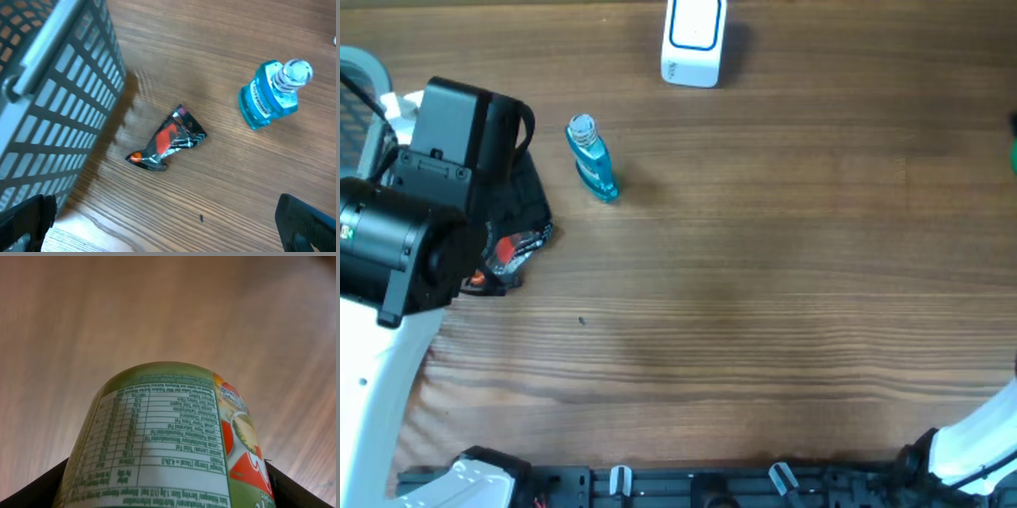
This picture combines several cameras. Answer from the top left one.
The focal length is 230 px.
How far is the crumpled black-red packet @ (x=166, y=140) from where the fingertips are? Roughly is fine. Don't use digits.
Thirty centimetres
